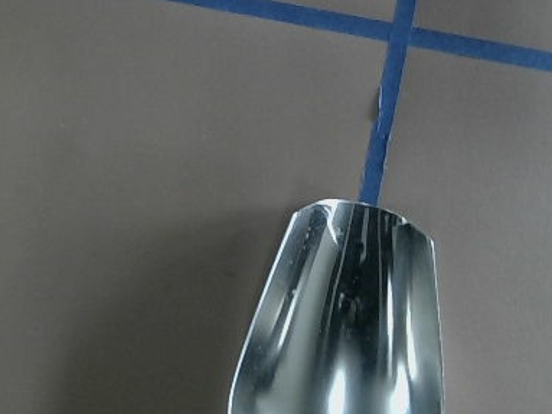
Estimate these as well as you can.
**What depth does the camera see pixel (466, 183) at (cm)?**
34.2 centimeters

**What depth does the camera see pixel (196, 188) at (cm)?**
34.6 centimeters

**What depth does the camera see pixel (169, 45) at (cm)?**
34.9 centimeters

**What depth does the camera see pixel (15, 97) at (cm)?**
35.1 centimeters

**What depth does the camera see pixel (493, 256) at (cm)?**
34.1 centimeters

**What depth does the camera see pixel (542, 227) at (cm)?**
34.0 centimeters

